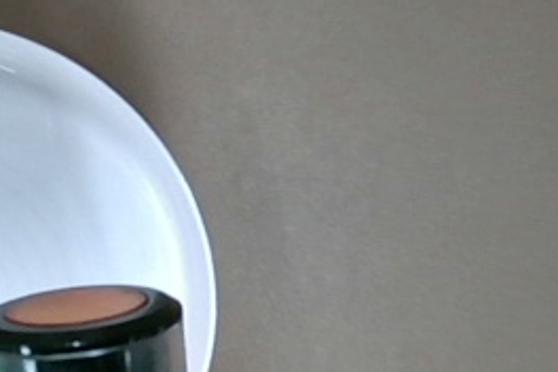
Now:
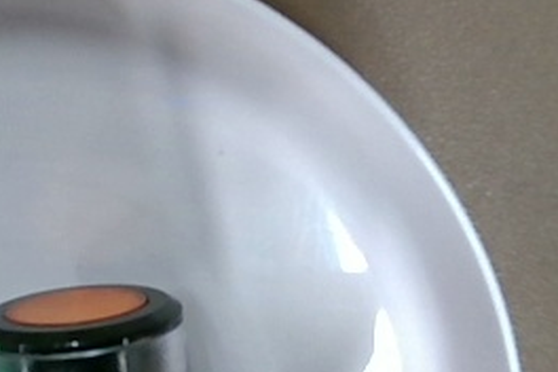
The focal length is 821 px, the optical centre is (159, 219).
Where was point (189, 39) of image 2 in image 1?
[28, 74]
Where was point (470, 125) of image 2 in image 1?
[186, 115]
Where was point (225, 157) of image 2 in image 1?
[54, 137]
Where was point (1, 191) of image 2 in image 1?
out of view
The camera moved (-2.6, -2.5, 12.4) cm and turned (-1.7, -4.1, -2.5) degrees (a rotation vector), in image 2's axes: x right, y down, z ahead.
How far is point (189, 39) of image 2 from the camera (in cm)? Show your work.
In image 1: (28, 74)
Lens distortion: small
With the camera's turn undone = (28, 74) rotated by (1.7, 4.1, 2.5) degrees = (94, 46)
Disparity in x = 94 - 189 = -95 px
Pixels from centre = 94 - 159 = -65 px
Depth = (focal length * move right - pixels from centre * move ahead) / disparity = (821 * (-2.6) - (-65) * 12.4) / (-95) = (-2134.6 - (-806)) / (-95) = -1328.6 / (-95) = 14.0 cm
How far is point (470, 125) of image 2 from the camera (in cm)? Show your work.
In image 1: (186, 115)
Lens distortion: small
With the camera's turn undone = (186, 115) rotated by (1.7, 4.1, 2.5) degrees = (250, 92)
Disparity in x = 250 - 470 = -220 px
Pixels from centre = 250 - 159 = 91 px
Depth = (focal length * move right - pixels from centre * move ahead) / disparity = (821 * (-2.6) - 91 * 12.4) / (-220) = (-2134.6 - 1128.4) / (-220) = -3263 / (-220) = 14.8 cm
